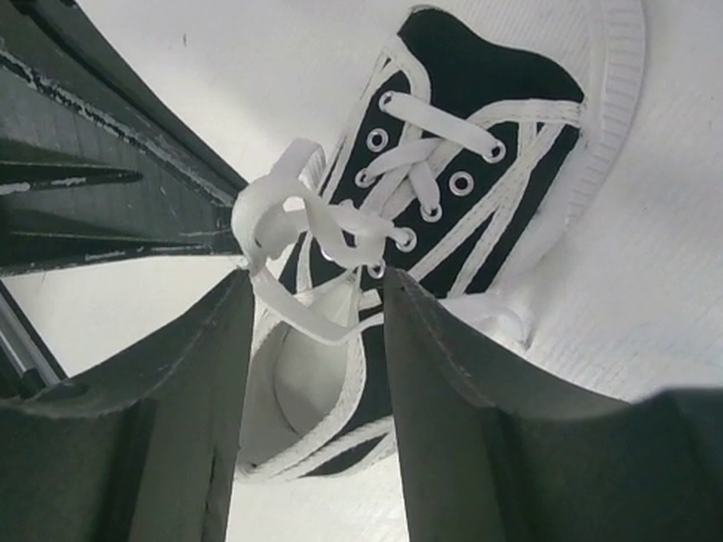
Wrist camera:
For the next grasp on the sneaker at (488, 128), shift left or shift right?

Pretty sure it's right.

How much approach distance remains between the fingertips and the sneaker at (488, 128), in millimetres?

Roughly 71 mm.

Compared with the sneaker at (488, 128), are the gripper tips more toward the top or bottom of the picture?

The gripper tips are nearer the bottom of the picture than the sneaker at (488, 128).

